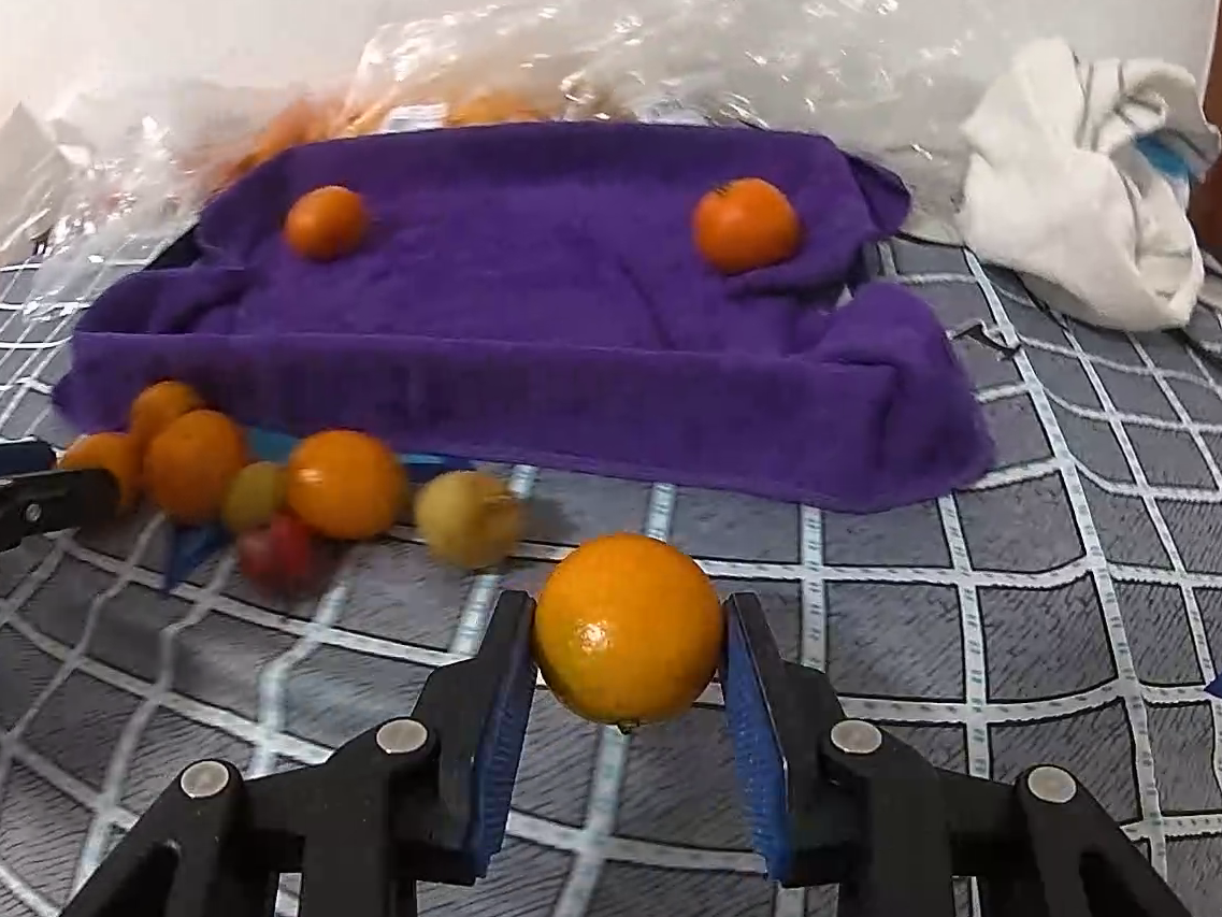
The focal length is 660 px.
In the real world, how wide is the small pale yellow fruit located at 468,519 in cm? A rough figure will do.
My estimate is 3 cm.
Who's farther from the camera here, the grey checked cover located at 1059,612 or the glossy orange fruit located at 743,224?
That would be the glossy orange fruit.
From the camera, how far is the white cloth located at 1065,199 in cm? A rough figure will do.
About 22 cm from the camera.
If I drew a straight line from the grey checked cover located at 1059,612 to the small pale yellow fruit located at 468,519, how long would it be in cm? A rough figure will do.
Approximately 16 cm.
